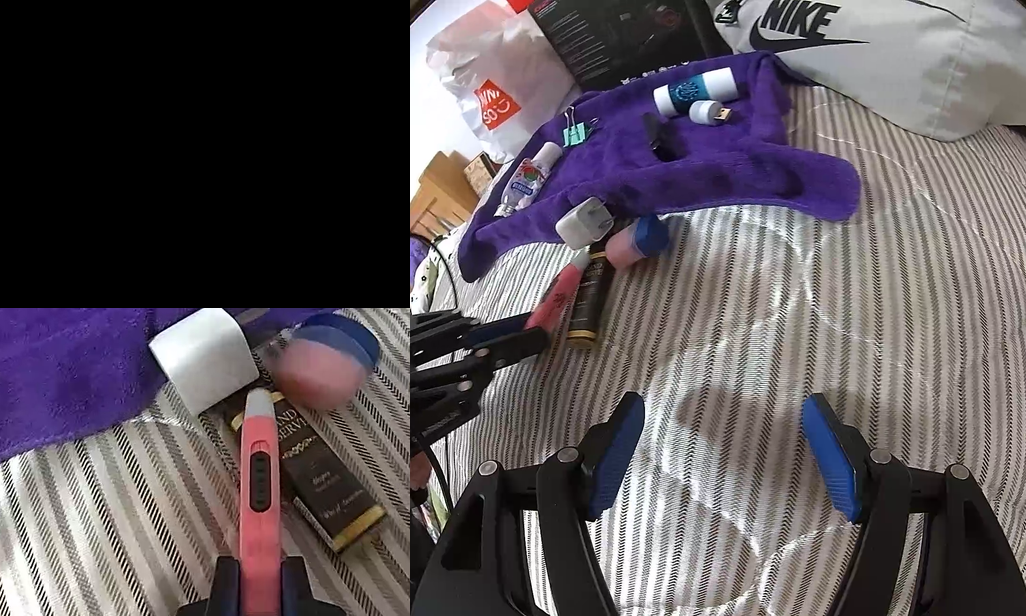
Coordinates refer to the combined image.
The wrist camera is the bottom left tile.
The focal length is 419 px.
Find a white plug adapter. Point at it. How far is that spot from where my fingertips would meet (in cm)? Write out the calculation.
Where the fingertips would meet: pixel (257, 571), depth ≈ 13.1 cm
White plug adapter: pixel (206, 358), depth ≈ 13.3 cm
Ahead = object depth - fingertip depth = 13.3 - 13.1 = 0.2 cm
Right of the fingertips ≈ -1.7 cm
Down from the fingertips ≈ -6.9 cm
Distance = √(ahead² + right² + down²) = √(0.2² + (-1.7)² + (-6.9)²) = 7.1 cm
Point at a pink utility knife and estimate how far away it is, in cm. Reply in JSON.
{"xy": [258, 494], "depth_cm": 12.1}
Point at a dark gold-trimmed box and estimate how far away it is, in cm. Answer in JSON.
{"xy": [319, 480], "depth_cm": 14.0}
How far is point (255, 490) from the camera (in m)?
0.122
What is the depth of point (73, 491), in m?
0.140
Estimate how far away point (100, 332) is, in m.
0.125
